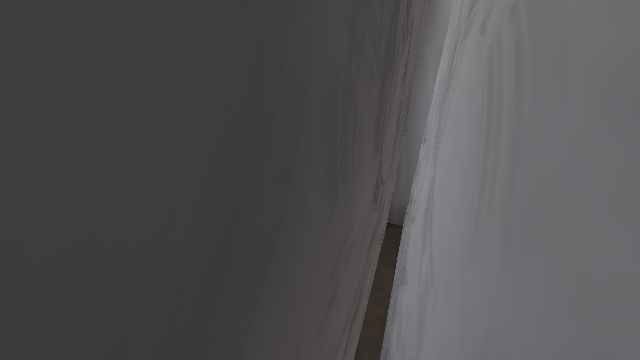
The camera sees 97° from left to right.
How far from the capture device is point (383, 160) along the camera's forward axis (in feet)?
3.292

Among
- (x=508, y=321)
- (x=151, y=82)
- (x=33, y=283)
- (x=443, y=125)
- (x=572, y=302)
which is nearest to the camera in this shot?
(x=33, y=283)

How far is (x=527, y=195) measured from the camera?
18.0cm

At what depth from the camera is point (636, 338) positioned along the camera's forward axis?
0.281 feet

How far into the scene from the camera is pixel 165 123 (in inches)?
3.98

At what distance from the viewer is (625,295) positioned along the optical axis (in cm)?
9.3

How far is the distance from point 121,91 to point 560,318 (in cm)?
18.9

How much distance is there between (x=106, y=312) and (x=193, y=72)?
0.293 feet

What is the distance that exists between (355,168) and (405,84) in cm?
100.6

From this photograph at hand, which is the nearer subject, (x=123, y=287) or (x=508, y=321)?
(x=123, y=287)

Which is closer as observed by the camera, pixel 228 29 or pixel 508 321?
pixel 228 29

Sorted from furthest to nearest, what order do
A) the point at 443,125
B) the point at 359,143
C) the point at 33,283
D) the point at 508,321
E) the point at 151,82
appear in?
1. the point at 443,125
2. the point at 359,143
3. the point at 508,321
4. the point at 151,82
5. the point at 33,283

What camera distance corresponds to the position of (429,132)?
4.986ft

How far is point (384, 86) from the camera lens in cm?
64.1

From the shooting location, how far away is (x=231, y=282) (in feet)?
0.547

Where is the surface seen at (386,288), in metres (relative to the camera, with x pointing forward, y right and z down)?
(2.312, 0.543, 0.886)

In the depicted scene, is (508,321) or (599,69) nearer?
(599,69)

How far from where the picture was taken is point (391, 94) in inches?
32.28

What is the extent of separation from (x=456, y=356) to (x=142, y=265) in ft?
0.903

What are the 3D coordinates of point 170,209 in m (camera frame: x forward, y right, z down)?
(0.111, -0.059, 0.012)

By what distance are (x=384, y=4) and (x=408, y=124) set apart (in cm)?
203.7

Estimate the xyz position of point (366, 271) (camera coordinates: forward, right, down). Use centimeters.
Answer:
(131.3, 21.6, 42.5)

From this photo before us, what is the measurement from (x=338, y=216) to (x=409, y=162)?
7.422ft
